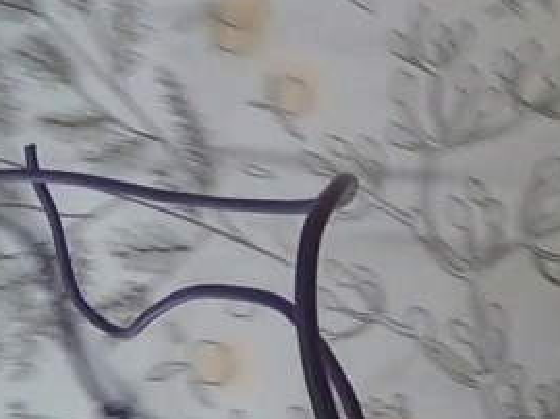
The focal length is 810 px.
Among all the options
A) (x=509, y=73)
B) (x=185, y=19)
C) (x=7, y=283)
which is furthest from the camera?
(x=7, y=283)

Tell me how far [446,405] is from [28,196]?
97 mm

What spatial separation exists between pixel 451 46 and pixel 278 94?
33mm

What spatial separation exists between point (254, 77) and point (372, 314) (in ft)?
0.161

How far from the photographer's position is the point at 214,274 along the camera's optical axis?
16.0 centimetres

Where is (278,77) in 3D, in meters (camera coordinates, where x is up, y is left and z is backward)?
(0.025, 0.000, -0.150)

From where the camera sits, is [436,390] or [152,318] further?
[152,318]

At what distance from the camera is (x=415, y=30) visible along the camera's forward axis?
0.139 meters

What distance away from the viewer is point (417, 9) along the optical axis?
0.138 meters

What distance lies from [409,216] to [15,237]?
0.087m

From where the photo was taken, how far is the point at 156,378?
0.552ft

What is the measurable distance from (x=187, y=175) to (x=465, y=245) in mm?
56

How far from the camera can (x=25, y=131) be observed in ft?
0.575

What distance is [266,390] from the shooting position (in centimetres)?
15.9

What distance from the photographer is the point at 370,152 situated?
145mm

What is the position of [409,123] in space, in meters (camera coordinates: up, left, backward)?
(0.015, -0.023, -0.141)

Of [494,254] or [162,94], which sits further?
[162,94]

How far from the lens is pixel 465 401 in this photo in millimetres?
143

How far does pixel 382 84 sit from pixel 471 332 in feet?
0.153

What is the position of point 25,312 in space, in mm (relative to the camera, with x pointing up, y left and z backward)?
(-22, 54, -180)

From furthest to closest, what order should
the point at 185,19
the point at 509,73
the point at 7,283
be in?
the point at 7,283, the point at 185,19, the point at 509,73

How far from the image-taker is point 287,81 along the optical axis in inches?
5.90
